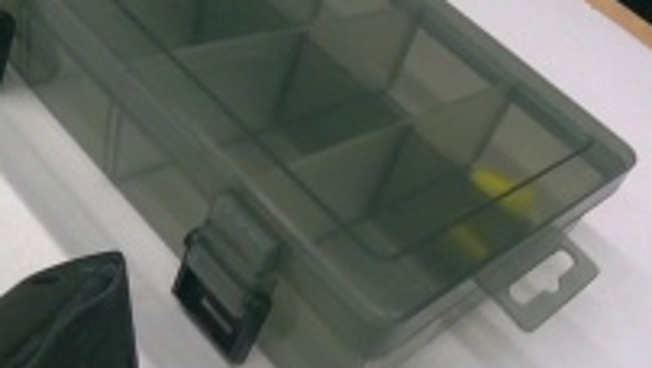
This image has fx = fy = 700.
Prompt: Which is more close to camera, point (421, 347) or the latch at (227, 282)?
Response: latch at (227, 282)

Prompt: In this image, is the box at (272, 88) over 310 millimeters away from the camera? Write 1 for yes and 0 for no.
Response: 0

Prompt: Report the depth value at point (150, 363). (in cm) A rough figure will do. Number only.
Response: 17

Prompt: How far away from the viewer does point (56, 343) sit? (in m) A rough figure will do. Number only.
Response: 0.07

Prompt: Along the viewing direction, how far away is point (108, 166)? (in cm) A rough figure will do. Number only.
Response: 21

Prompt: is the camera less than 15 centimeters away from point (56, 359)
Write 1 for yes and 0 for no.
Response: 1

